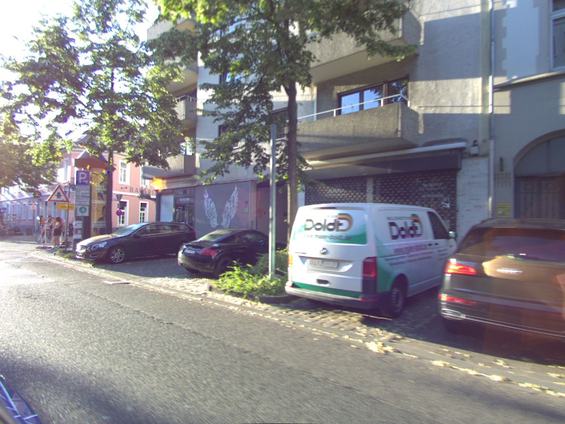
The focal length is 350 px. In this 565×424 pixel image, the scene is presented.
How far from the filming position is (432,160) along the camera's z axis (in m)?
10.9

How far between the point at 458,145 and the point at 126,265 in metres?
11.6

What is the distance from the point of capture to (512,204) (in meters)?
9.88

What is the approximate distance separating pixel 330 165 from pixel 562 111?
7.21 metres

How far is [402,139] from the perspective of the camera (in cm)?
1117

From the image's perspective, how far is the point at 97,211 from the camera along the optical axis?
56.7 ft

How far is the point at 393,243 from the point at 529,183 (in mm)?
6782

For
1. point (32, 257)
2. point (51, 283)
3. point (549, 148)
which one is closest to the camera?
point (51, 283)

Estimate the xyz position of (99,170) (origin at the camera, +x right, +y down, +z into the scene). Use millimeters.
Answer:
(-9031, -1989, 17399)

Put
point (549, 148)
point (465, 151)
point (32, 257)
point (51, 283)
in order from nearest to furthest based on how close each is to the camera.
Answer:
point (51, 283) < point (549, 148) < point (465, 151) < point (32, 257)

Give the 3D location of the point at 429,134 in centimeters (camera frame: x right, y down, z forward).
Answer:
(478, -246, 1145)

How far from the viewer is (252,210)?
669 inches

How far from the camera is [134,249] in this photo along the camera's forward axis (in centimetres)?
1302

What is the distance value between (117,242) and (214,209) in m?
6.64

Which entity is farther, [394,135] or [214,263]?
[394,135]

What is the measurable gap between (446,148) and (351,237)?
273 inches

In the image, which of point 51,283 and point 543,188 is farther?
point 543,188

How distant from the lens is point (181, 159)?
19.6 metres

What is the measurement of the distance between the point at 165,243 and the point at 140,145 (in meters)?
4.00

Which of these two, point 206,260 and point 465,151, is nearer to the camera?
point 206,260

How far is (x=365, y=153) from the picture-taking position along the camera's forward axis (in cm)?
1296

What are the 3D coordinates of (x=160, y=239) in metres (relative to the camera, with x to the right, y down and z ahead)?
(-4.75, 1.04, 13.79)

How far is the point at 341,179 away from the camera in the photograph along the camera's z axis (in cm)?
1330
